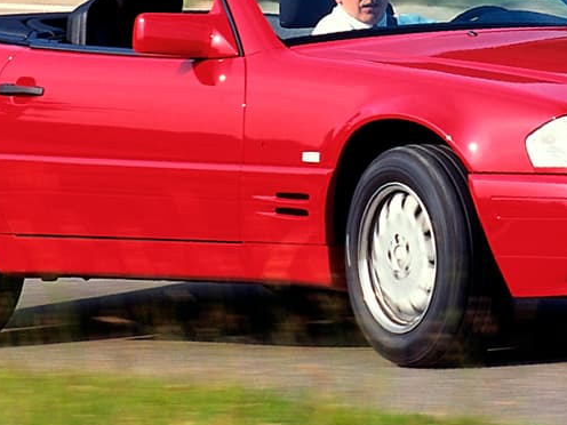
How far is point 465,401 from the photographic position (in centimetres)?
1213

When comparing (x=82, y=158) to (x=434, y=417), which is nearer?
(x=434, y=417)

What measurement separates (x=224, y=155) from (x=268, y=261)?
1.16 feet

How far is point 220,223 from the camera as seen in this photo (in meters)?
13.9

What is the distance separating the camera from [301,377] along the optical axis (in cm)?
1311

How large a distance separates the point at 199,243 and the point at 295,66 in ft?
2.31

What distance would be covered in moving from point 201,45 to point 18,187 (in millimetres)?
1070

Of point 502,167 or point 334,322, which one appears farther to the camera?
point 334,322

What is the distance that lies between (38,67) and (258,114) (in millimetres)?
1252

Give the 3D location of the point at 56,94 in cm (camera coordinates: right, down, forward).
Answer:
(-74, -39, 1458)

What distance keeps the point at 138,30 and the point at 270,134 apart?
0.62 meters

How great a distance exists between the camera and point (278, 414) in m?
11.0

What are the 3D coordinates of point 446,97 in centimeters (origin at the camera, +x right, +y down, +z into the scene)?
(47, -33, 1297)

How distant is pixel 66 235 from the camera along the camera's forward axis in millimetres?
14644

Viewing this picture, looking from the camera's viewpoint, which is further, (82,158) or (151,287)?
(151,287)

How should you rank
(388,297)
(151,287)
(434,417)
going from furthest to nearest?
(151,287), (388,297), (434,417)

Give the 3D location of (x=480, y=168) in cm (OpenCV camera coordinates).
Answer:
(56, -13, 1278)

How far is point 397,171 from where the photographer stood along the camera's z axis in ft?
42.9

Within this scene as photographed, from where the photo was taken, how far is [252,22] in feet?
46.6

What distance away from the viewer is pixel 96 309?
16548mm

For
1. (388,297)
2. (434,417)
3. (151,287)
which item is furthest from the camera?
(151,287)

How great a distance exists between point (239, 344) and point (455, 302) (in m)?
1.90

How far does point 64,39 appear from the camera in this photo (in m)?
15.8
